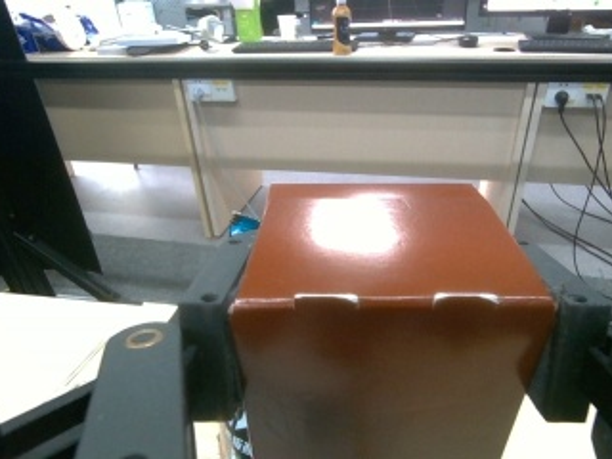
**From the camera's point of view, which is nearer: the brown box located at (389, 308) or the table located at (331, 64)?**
The brown box is in front.

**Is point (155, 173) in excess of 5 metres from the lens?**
No

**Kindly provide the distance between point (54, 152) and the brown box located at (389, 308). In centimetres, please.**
It comes to 133.2 centimetres.

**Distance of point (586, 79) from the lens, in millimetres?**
Close to 807 millimetres.

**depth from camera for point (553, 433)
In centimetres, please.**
It's roughly 31.2 centimetres from the lens.

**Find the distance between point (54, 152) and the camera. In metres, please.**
Looks like 1.179 metres.

